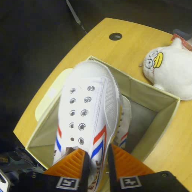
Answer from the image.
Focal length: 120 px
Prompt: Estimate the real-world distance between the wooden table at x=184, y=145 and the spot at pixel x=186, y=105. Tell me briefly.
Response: Estimated: 0.14 m.

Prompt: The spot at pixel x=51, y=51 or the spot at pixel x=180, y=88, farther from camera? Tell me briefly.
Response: Farther: the spot at pixel x=51, y=51

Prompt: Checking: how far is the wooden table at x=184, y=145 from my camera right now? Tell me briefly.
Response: I'd say 0.26 m.

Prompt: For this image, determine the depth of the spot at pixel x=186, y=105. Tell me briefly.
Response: I'd estimate 0.30 m.

